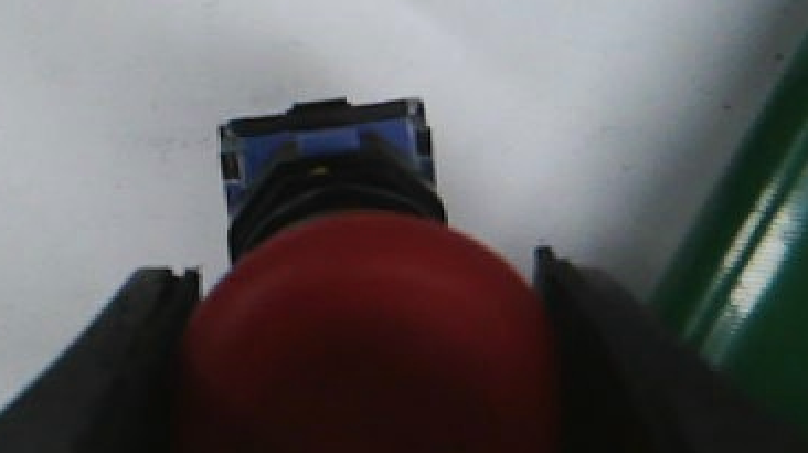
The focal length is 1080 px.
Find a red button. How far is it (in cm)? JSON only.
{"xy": [367, 416], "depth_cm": 10.0}
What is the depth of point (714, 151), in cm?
25.8
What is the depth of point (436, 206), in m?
0.14
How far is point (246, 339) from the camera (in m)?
0.10
